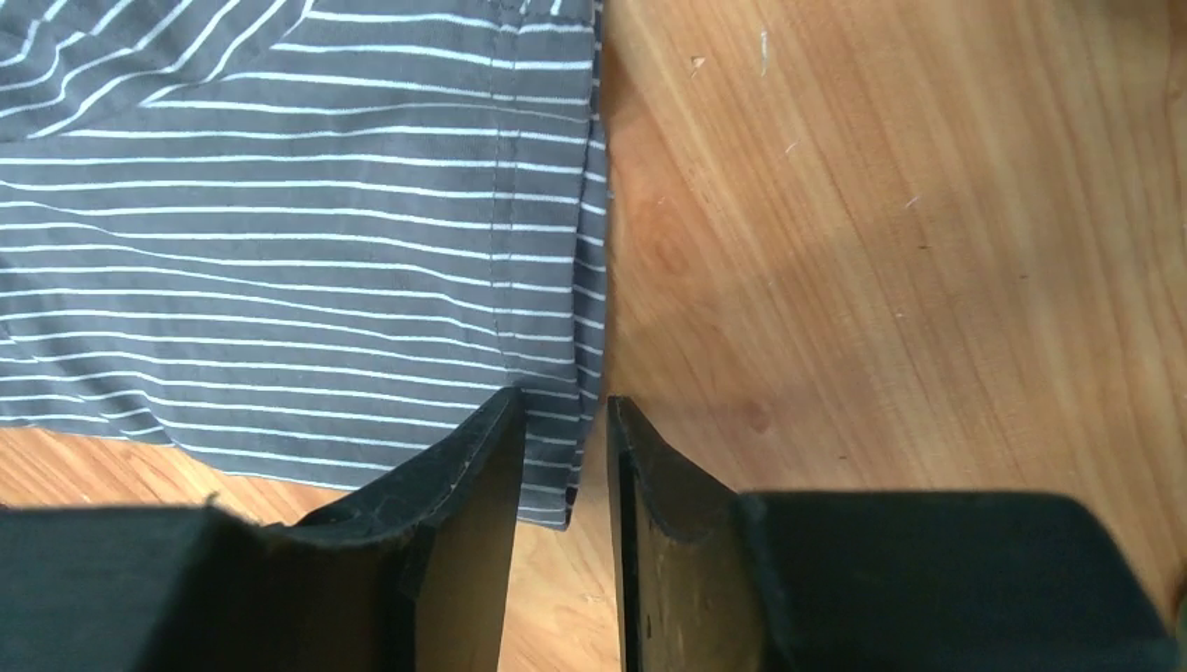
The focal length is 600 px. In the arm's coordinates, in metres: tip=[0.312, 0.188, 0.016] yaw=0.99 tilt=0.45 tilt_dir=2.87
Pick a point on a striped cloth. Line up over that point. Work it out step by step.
Striped cloth: pixel (303, 171)
Going straight down, the gripper lands at: (563, 405)
Offset right in the picture ≈ -0.057 m
Offset up in the picture ≈ 0.057 m
Picture right, in the arm's axes = (cos(yaw), sin(yaw)) = (cos(0.99), sin(0.99)) = (0.549, 0.836)
Picture up, in the arm's axes = (-sin(yaw), cos(yaw)) = (-0.836, 0.549)
Move = offset right × picture right + offset up × picture up = -0.057 × (0.549, 0.836) + 0.057 × (-0.836, 0.549) = (-0.079, -0.016) m
Goal = tip + move = (0.312, 0.188) + (-0.079, -0.016) = (0.233, 0.172) m
Distance to move = √((-0.079)² + (-0.016)²) = 0.081 m
Lined up already (within 0.02 m)? 0.081 ≥ 0.02, so no
